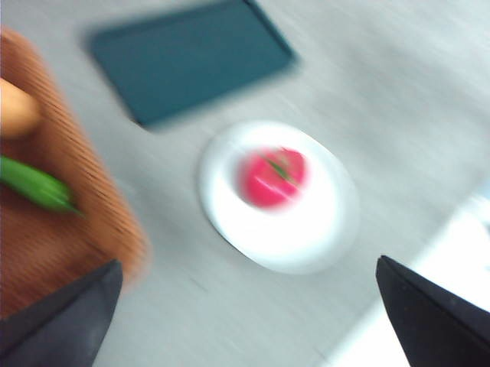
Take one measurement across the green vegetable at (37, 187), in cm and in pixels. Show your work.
Real size ≈ 2.9 cm
Edge pixels: (31, 201), (45, 172)
Size in the image = √((45 - 31)² + (201 - 172)²) = 32 px
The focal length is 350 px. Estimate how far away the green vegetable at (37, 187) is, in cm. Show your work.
Distance = focal length × real size / size in the image = 350 × 2.9 / 32 = 31.7 cm
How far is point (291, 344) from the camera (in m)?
0.371
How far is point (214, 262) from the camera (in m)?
0.379
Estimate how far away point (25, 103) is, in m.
0.331
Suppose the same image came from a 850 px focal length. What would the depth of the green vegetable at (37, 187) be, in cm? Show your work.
Distance = focal length × real size / size in the image = 850 × 2.9 / 32 = 77.0 cm
